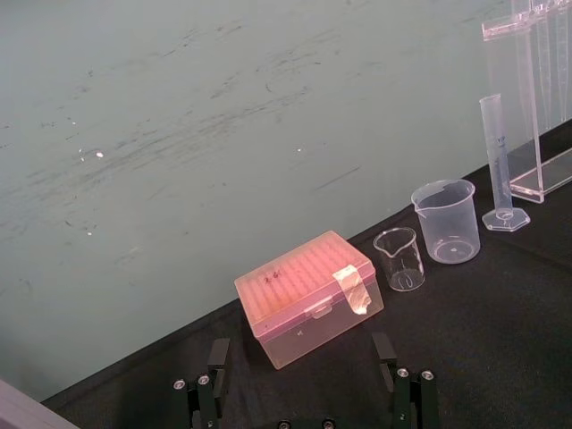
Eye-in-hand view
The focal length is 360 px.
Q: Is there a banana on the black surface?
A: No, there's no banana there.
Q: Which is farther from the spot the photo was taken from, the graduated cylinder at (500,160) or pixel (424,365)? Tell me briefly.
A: The graduated cylinder at (500,160) is further.
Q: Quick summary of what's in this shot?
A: A pink-lidded box, two beakers, a graduated cylinder and a clear rack sit on a black surface against a scuffed grey wall, with gripper fingers at the bottom edge.
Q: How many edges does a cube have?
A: 12 edges
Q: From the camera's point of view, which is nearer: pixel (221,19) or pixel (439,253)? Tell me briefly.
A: I'd say pixel (439,253).
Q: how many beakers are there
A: Two beakers
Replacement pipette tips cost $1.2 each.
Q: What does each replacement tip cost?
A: $1.2 each
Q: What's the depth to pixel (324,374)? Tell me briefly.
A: Around 29.8 cm.
